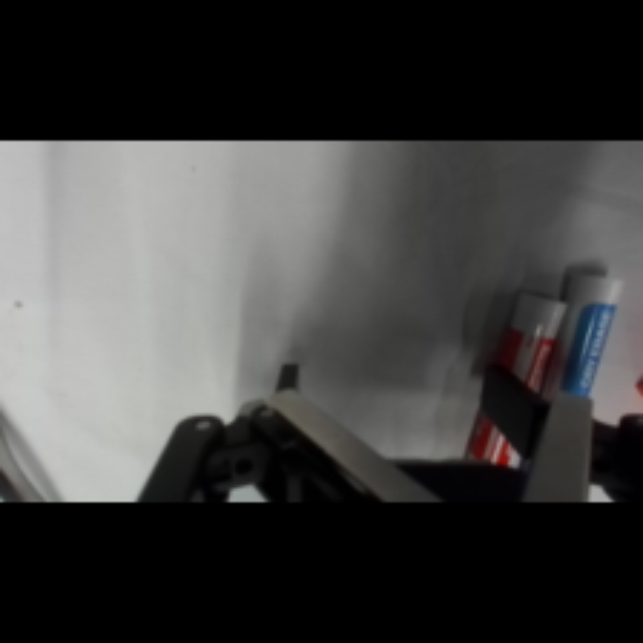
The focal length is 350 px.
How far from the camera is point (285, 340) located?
0.170 metres

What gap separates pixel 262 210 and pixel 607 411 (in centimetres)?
19.2

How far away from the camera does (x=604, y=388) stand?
0.551 feet

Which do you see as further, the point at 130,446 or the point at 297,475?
the point at 130,446

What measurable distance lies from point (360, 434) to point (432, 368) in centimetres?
5.0

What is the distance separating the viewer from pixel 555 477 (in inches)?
2.94

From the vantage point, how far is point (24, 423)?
186 mm

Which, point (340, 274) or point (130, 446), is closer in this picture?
point (340, 274)

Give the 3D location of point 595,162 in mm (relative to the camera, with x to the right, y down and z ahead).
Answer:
(117, -70, 148)

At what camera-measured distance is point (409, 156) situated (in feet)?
0.495

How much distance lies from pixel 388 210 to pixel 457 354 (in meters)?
0.076

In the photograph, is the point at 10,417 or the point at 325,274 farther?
the point at 10,417

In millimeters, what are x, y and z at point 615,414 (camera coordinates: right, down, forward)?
(144, 44, 170)

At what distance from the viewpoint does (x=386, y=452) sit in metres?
0.179

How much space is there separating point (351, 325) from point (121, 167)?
5.00 inches

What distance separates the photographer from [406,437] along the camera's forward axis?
0.581 feet

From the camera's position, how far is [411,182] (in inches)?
6.02
